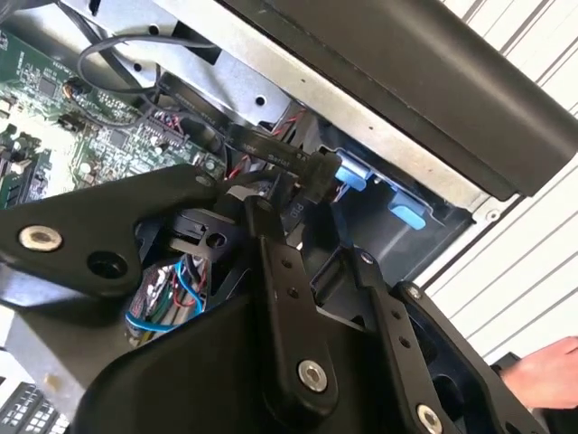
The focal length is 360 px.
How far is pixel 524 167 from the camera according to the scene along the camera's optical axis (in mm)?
128

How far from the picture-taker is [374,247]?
205mm

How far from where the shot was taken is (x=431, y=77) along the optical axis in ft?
0.377

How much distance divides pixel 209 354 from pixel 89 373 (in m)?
0.021

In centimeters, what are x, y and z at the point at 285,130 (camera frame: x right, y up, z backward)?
(-0.1, 4.6, -19.6)

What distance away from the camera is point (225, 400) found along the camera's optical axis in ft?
0.203

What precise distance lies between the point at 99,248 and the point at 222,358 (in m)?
0.033

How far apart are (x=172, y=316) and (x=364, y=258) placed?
215 millimetres

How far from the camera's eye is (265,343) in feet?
0.238

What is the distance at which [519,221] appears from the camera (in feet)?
1.061

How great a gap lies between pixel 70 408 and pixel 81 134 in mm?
275

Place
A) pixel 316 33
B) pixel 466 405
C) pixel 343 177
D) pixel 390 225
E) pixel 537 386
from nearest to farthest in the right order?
pixel 466 405, pixel 316 33, pixel 343 177, pixel 390 225, pixel 537 386

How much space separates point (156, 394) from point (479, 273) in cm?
36.5

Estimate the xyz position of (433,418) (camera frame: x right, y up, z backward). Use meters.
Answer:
(0.028, -0.039, -0.068)

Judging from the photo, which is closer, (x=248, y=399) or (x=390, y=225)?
(x=248, y=399)

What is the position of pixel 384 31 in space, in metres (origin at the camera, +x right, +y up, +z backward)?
(0.030, 0.056, -0.109)

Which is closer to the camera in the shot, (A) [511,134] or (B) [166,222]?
(B) [166,222]

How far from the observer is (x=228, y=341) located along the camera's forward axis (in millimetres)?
73

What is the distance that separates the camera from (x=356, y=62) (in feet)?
0.370

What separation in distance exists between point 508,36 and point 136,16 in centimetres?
24.5

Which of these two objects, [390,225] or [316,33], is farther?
[390,225]

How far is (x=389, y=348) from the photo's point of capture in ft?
0.266

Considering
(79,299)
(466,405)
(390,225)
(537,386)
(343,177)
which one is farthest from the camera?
(537,386)
